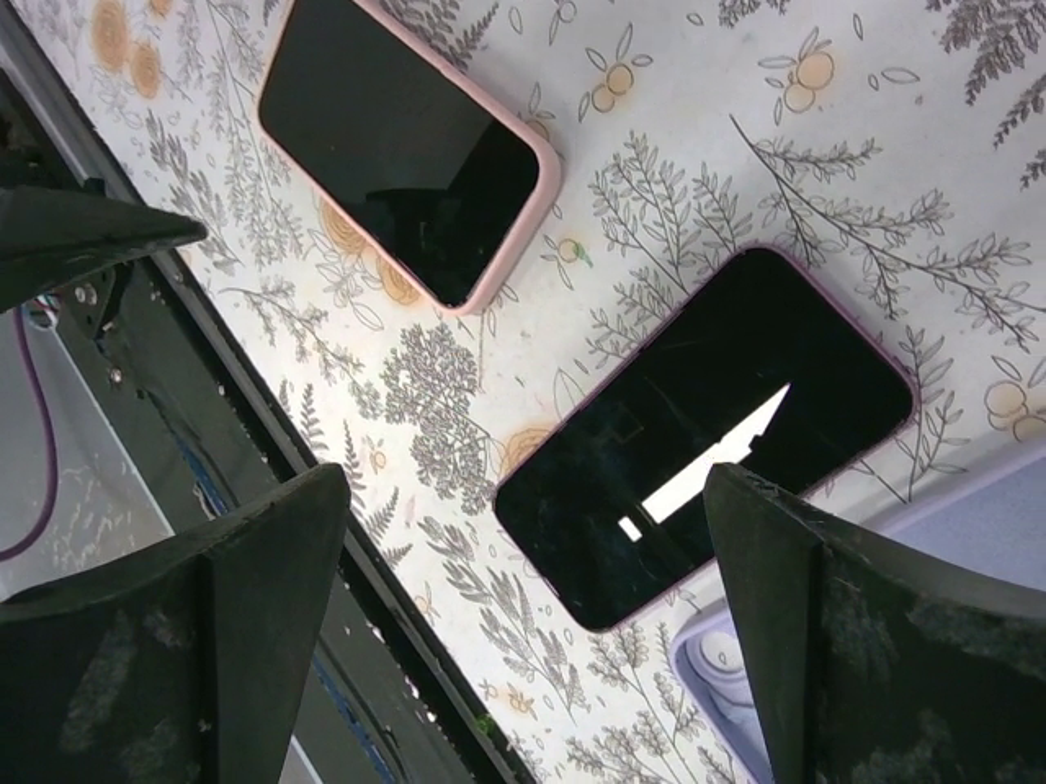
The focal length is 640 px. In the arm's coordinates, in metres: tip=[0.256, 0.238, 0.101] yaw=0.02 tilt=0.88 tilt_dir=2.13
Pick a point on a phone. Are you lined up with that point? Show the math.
Phone: pixel (445, 180)
Spot straight below the gripper: (652, 424)
Offset right in the image ≈ -0.082 m
Offset up in the image ≈ 0.088 m
Image right, in the arm's axes = (cos(yaw), sin(yaw)) = (cos(0.02), sin(0.02)) = (1.000, 0.020)
Image up, in the arm's axes = (-sin(yaw), cos(yaw)) = (-0.020, 1.000)
Move = offset right × image right + offset up × image up = -0.082 × (1.000, 0.020) + 0.088 × (-0.020, 1.000) = (-0.084, 0.086) m
Target = tip + move = (0.256, 0.238) + (-0.084, 0.086) = (0.172, 0.324) m
Length of the move = √((-0.084)² + 0.086²) = 0.120 m
Lined up (within 0.02 m)? 0.120 ≥ 0.02, so no
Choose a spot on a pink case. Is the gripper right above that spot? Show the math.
Pink case: pixel (540, 203)
Spot straight below the gripper: (652, 424)
Offset right in the image ≈ -0.043 m
Offset up in the image ≈ 0.076 m
Image right, in the arm's axes = (cos(yaw), sin(yaw)) = (cos(0.02), sin(0.02)) = (1.000, 0.020)
Image up, in the arm's axes = (-sin(yaw), cos(yaw)) = (-0.020, 1.000)
Move = offset right × image right + offset up × image up = -0.043 × (1.000, 0.020) + 0.076 × (-0.020, 1.000) = (-0.045, 0.075) m
Target = tip + move = (0.256, 0.238) + (-0.045, 0.075) = (0.211, 0.313) m
Length of the move = √((-0.045)² + 0.075²) = 0.087 m
Lined up (within 0.02 m)? 0.087 ≥ 0.02, so no
